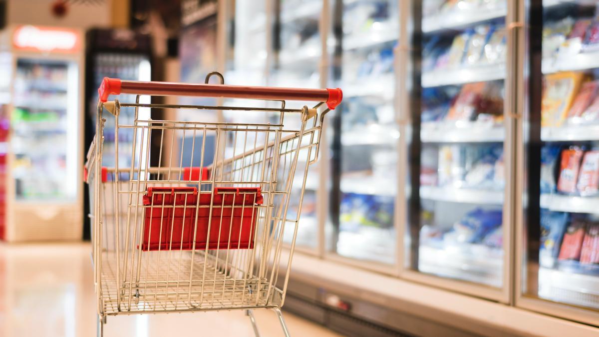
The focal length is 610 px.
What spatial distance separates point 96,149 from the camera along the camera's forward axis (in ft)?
5.36

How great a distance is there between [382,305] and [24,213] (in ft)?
16.5

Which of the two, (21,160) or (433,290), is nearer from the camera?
(433,290)

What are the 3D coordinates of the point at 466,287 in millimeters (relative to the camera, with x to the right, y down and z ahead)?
(776, 550, 2809)

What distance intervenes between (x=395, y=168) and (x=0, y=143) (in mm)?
5169

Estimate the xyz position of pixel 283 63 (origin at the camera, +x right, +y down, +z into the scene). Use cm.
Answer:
(-12, -79, 460)

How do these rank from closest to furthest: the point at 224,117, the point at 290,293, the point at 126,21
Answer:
the point at 290,293 < the point at 224,117 < the point at 126,21

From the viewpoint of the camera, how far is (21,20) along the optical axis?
731cm

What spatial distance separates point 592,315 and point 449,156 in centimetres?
125

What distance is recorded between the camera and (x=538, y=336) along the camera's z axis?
88.9 inches

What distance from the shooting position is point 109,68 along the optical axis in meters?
6.83

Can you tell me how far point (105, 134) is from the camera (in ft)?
23.7

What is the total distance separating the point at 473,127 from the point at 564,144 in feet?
1.54

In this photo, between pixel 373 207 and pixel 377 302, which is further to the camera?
pixel 373 207

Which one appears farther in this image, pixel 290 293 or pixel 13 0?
pixel 13 0

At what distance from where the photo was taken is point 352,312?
10.1ft

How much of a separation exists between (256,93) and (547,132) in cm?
152

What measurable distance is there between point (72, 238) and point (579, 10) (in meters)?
5.80

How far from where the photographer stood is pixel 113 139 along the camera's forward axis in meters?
7.24

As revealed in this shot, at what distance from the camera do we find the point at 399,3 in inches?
130

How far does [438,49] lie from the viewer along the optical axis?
3404 millimetres

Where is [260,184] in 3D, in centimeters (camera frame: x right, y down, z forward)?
(-11, 5, 174)

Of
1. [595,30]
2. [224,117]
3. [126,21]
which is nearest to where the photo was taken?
[595,30]
